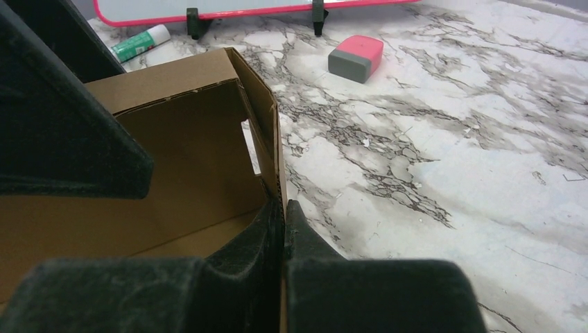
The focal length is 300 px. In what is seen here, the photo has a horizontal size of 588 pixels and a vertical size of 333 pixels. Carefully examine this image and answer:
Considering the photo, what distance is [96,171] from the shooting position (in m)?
0.08

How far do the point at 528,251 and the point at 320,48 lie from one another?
0.27 m

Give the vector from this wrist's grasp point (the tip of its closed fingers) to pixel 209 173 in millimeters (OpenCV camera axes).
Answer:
(-42, -16, 14)

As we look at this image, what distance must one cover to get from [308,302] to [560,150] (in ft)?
0.95

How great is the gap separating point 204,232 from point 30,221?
8.8cm

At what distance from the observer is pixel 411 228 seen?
0.20 meters

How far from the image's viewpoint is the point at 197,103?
0.409 feet

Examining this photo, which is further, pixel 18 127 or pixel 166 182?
pixel 166 182

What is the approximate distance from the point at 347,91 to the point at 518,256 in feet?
0.63

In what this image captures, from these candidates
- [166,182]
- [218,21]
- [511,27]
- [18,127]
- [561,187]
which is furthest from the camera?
[218,21]

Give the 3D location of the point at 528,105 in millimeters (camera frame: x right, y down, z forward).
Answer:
(207, -55, 264)

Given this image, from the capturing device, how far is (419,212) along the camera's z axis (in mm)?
211

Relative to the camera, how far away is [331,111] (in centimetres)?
28.1

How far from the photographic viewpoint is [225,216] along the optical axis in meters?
0.20

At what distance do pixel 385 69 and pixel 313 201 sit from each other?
174 mm

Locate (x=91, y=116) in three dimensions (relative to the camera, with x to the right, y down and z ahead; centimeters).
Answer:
(-5.1, -1.3, 7.5)

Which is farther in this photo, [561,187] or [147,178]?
[561,187]

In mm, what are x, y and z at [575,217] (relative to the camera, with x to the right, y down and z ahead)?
(186, 33, 198)

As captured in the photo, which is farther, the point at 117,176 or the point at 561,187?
the point at 561,187

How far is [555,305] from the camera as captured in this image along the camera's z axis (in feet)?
0.55

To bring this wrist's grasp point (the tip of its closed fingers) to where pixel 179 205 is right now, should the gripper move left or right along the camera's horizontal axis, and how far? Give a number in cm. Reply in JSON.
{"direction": "left", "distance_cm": 6.3}

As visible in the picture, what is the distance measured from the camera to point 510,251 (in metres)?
0.19

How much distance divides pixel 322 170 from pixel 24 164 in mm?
189

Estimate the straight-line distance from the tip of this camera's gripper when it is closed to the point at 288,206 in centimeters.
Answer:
1.4

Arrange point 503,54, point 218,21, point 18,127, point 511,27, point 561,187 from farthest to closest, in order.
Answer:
point 218,21 > point 511,27 > point 503,54 > point 561,187 > point 18,127

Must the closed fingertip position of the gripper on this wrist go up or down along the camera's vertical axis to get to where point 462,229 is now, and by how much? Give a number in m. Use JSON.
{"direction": "down", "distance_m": 0.022}

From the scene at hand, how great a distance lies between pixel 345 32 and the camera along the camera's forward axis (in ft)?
1.19
